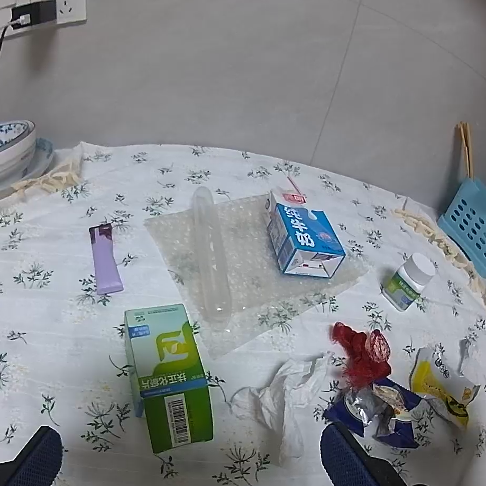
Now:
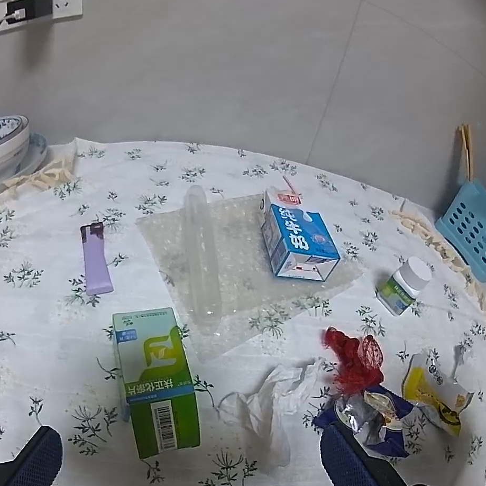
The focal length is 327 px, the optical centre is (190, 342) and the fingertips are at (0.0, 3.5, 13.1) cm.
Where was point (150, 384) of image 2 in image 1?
[163, 378]
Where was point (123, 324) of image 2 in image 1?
[135, 320]
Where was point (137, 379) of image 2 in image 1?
[151, 373]
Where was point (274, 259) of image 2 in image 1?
[281, 258]
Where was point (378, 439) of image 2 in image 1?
[388, 431]
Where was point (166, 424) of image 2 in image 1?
[179, 418]
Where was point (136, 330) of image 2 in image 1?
[148, 326]
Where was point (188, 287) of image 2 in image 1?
[198, 285]
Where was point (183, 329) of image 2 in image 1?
[193, 326]
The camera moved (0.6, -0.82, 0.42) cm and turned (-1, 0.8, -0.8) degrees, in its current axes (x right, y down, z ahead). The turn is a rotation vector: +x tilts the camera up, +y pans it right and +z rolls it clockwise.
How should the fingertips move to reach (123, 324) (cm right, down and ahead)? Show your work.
In image 1: (135, 320)
Lens distortion: small
Without the rotation = (135, 320) rotated by (1, -0.8, 0.8) degrees = (131, 313)
Shift in y = 313 - 324 = -11 px
Pixels from centre = 313 - 342 = -29 px
Depth = (focal length * move down - pixels from centre * move ahead) / shift = (327 * (-0.82) - (-29) * 0.42) / (-11) = (-268.14 - (-12.18)) / (-11) = -255.96 / (-11) = 23.3 cm
Right of the camera = (x - centre x) * depth / focal length = (123 - 190) * 23.3 / 327 = -4.8 cm
Down from the camera = (y - centre y) * depth / focal length = (324 - 342) * 23.3 / 327 = -1.3 cm
Offset = (right, down, depth) - fingertips = (-4.8, -1.3, 23.3) - (0.0, 3.5, 13.1) = (-4.8, -4.8, 10.2) cm
Between the fingers? no
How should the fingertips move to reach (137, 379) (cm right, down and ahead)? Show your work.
In image 1: (151, 373)
Lens distortion: small
Without the rotation = (151, 373) rotated by (1, -0.8, 0.8) degrees = (146, 367)
Shift in y = 367 - 379 = -12 px
Pixels from centre = 367 - 342 = 25 px
Depth = (focal length * move down - pixels from centre * move ahead) / shift = (327 * (-0.82) - 25 * 0.42) / (-12) = (-268.14 - 10.5) / (-12) = -278.64 / (-12) = 23.2 cm
Right of the camera = (x - centre x) * depth / focal length = (137 - 190) * 23.2 / 327 = -3.8 cm
Down from the camera = (y - centre y) * depth / focal length = (379 - 342) * 23.2 / 327 = 2.6 cm
Offset = (right, down, depth) - fingertips = (-3.8, 2.6, 23.2) - (0.0, 3.5, 13.1) = (-3.8, -0.9, 10.1) cm
Between the fingers? no
